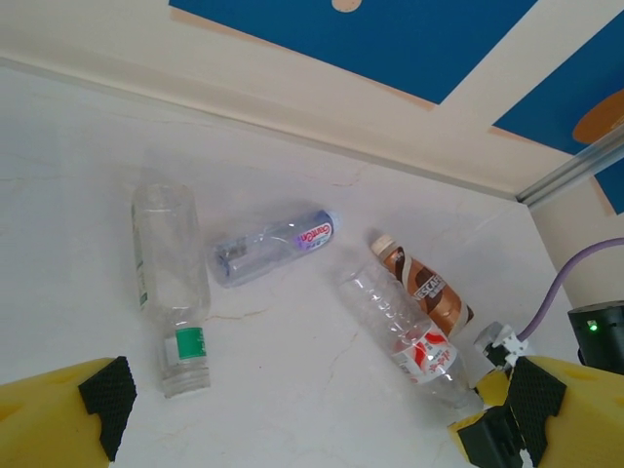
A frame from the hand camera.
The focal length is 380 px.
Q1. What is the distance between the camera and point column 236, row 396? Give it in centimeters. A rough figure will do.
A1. 38 cm, roughly.

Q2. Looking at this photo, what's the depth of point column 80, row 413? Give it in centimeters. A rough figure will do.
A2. I'd say 8 cm.

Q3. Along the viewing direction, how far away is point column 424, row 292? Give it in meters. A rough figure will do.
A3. Point column 424, row 292 sits about 0.51 m away.

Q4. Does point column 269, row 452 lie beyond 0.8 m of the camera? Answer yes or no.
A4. no

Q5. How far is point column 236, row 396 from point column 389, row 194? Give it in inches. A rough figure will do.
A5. Roughly 16 in.

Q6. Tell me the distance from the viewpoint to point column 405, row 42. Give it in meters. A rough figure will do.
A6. That's 0.51 m.

